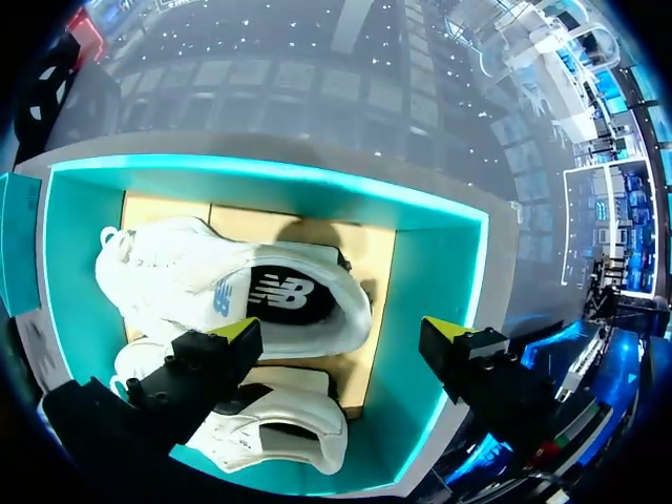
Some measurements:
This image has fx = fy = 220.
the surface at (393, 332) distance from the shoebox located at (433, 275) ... 3.6 in
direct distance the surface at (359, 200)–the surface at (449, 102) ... 12.5 in
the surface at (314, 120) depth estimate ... 9.5 in
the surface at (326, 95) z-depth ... 9.6 in
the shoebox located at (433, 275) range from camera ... 7.0 in
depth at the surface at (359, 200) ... 5.0 in
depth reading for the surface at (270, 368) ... 8.6 in
